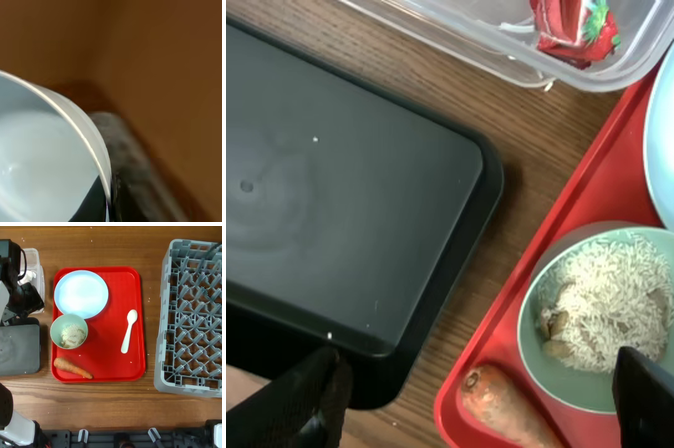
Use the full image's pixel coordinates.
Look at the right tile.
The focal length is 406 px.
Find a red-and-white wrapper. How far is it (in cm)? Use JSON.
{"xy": [572, 23], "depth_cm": 15.3}
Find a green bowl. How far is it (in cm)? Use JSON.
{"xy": [628, 310], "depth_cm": 24.9}
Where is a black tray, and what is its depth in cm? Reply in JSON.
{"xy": [246, 187], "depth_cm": 24.2}
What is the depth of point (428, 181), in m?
0.24
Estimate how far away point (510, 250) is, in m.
0.26
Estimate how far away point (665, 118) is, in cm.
22.9
